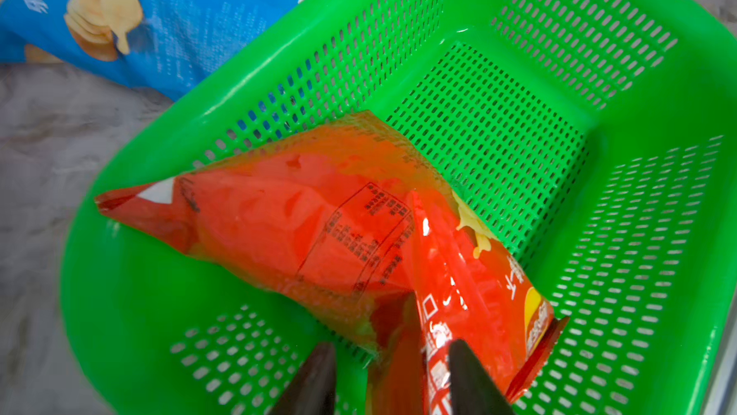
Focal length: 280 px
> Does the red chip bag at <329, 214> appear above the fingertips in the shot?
yes
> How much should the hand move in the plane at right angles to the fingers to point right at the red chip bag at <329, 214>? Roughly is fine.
left: 25 millimeters, up: 32 millimeters
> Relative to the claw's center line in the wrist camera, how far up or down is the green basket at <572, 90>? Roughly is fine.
up: 53 millimeters
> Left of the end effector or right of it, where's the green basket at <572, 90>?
right
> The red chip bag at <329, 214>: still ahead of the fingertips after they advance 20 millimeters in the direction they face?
yes
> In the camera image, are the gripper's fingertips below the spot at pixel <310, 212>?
yes
